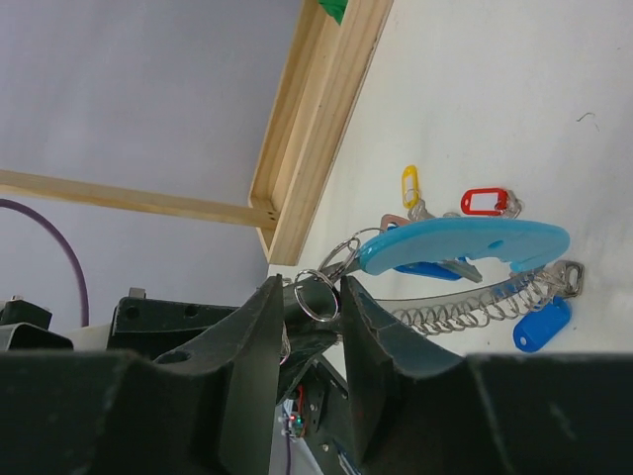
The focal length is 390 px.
To back off from the light-blue oblong handle, should the gripper head left or right in the camera's view?
Left
If I pad the canvas so the light-blue oblong handle ends up centred, which side needs the extra padding, right or left?
Right
If the arm drove the camera straight at either of the light-blue oblong handle or the red tag at [485, 202] at the same speed, which would leave less time to stop before impact?
The light-blue oblong handle
Would the light-blue oblong handle need a longer hook than the yellow tag at [411, 195] to pull it in to the camera?
No
